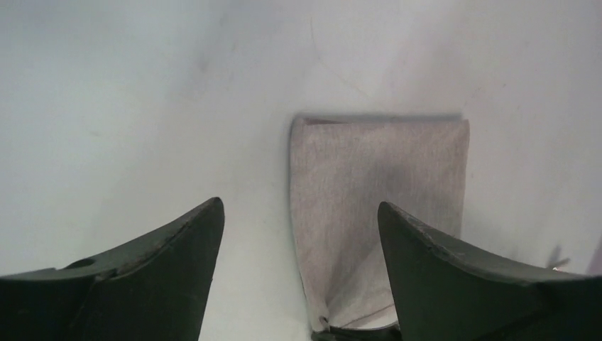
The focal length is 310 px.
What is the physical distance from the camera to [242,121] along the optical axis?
0.26 m

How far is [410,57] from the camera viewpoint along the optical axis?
1.110ft

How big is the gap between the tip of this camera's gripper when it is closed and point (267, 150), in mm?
138

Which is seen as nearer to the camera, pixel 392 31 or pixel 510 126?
pixel 392 31

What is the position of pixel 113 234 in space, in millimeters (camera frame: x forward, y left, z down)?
(232, 145, 48)

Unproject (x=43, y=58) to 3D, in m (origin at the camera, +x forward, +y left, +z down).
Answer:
(0.194, 0.167, -0.073)

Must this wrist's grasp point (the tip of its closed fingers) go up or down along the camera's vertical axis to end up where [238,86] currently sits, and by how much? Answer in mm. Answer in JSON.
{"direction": "up", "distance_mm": 90}

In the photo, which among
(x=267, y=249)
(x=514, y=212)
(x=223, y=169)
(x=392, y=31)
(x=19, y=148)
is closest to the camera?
(x=19, y=148)

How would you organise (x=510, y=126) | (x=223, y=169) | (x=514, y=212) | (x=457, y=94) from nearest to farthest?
(x=223, y=169), (x=457, y=94), (x=510, y=126), (x=514, y=212)

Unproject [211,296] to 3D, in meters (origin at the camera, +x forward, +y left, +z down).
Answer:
(0.279, 0.083, 0.114)

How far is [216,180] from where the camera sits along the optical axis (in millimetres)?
261

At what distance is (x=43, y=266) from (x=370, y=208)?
0.971 feet

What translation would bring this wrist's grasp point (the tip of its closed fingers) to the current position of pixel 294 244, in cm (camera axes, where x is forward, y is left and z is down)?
(16.2, 0.7, 5.6)

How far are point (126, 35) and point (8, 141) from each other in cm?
10.2

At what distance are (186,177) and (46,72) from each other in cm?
11.2

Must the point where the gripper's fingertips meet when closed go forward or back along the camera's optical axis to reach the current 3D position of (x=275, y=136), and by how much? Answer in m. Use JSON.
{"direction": "forward", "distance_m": 0.131}

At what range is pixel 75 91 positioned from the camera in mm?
205

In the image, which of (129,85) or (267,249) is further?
(267,249)

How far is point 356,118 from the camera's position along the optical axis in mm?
319

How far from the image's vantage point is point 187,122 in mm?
242

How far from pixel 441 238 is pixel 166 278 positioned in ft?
0.28

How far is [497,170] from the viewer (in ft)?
1.51

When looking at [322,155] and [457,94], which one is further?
[457,94]

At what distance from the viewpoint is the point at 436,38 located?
35.2 cm

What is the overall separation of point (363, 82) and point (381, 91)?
2.6cm

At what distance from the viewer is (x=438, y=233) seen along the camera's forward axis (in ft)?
0.33

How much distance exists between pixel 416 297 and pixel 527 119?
0.51 m
